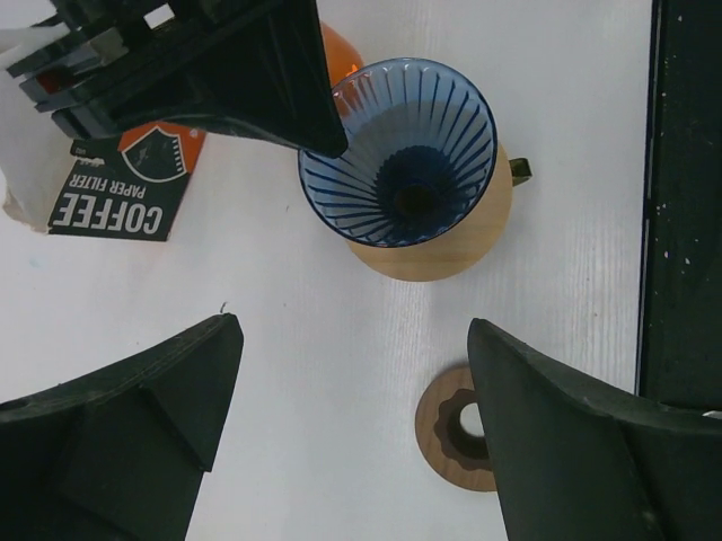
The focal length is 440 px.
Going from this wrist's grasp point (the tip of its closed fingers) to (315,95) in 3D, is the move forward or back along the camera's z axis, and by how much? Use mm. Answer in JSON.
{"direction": "forward", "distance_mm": 55}

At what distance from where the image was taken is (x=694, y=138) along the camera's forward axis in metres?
0.330

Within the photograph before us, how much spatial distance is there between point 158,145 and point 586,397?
16.28 inches

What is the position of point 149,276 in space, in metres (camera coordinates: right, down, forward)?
(-0.228, 0.002, 0.463)

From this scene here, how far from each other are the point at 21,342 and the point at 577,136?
0.625 meters

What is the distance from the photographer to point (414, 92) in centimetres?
22.8

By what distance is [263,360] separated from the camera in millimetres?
428

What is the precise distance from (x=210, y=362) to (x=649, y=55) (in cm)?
39.3

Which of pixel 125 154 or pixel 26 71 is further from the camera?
pixel 125 154

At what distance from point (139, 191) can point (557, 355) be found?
391 millimetres

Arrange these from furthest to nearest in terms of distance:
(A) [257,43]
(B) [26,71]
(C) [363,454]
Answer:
(C) [363,454], (A) [257,43], (B) [26,71]

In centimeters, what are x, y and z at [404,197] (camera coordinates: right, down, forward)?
(2.6, -5.3, 30.2)

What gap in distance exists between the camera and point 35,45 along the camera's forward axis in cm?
12.9

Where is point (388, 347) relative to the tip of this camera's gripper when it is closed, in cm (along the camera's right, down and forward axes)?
(2.5, 4.9, 24.5)

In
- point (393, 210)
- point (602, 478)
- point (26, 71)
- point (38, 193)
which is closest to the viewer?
point (602, 478)

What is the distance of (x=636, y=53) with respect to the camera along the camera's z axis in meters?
0.341

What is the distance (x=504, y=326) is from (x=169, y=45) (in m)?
0.312

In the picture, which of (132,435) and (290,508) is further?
(290,508)

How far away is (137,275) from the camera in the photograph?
468mm

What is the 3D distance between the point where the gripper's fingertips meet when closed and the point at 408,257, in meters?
0.151

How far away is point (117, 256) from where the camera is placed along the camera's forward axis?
47.4 cm

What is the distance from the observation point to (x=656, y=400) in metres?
0.337

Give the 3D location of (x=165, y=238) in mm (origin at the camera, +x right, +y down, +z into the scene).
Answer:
(-206, -37, 452)

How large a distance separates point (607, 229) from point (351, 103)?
237 millimetres

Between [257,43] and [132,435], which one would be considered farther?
[257,43]

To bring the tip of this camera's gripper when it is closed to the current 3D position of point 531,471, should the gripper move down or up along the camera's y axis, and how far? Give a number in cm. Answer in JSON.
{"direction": "down", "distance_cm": 2.4}

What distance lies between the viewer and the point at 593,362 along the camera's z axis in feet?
1.147
